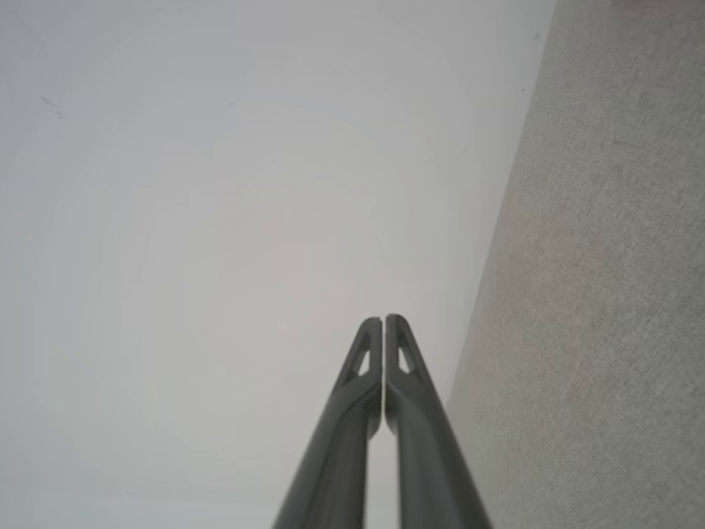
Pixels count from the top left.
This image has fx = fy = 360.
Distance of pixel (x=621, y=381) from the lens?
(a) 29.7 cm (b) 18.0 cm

(b)

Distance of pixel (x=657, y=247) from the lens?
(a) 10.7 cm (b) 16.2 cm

(b)

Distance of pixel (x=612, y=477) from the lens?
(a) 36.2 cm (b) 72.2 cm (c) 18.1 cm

(c)

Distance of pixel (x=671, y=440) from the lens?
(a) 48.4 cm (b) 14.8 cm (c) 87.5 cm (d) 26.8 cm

(b)

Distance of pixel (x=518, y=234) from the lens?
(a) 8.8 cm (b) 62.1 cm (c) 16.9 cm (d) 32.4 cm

(d)

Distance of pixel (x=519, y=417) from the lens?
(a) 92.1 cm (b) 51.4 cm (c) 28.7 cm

(c)

